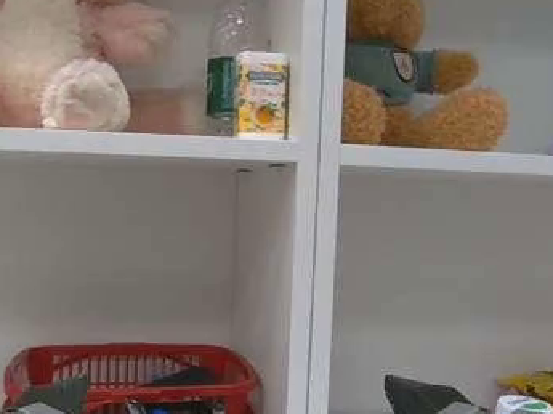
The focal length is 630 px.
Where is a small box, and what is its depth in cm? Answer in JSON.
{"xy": [263, 71], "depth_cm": 55.8}
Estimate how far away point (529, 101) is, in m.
0.834
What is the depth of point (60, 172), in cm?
73.2
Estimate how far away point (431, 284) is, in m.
0.826
